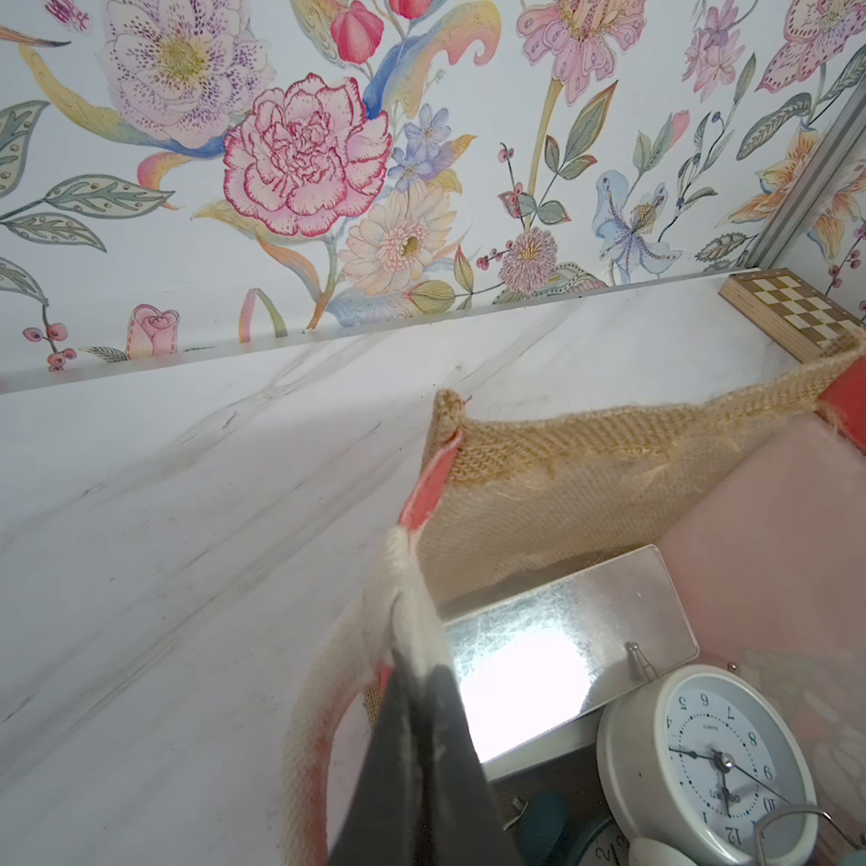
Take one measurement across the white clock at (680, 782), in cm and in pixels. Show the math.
Physical size ~ 8.4 cm
Opposite edges: (614, 816), (788, 729)
Size in pixels = sqrt((788 - 614)**2 + (816 - 729)**2) = 195 px
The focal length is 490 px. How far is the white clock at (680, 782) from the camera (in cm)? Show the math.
Depth = focal length * physical size / size in pixels = 490 * 8.4 / 195 = 21.1 cm
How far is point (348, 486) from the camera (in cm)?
40.5
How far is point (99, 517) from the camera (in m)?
0.358
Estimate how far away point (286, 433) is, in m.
0.431
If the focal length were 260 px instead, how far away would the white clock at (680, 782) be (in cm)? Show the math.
Depth = focal length * physical size / size in pixels = 260 * 8.4 / 195 = 11.2 cm
